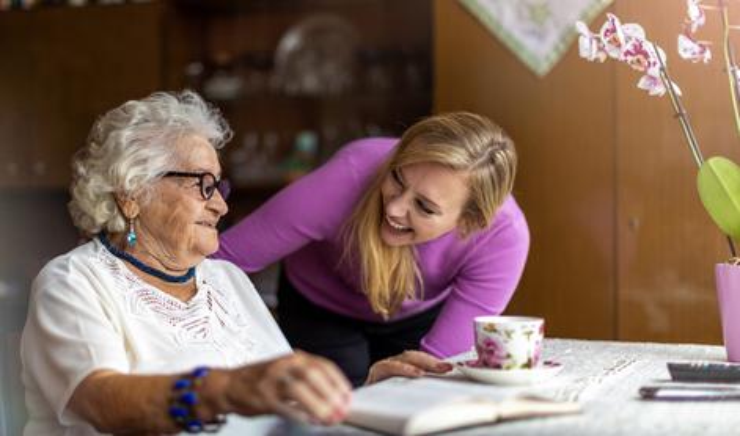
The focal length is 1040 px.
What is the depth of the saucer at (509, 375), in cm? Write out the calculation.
Edge pixels: (457, 369), (562, 368)
Actual size: about 13.5 cm
Apparent size = sqrt((562 - 457)^2 + (369 - 368)^2) = 105 px
Depth = focal length * actual size / apparent size = 1040 * 13.5 / 105 = 133.7 cm
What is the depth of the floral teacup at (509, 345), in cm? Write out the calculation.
Edge pixels: (474, 342), (542, 342)
Actual size: about 8.9 cm
Apparent size = 542 - 474 = 68 px
Depth = focal length * actual size / apparent size = 1040 * 8.9 / 68 = 136.1 cm
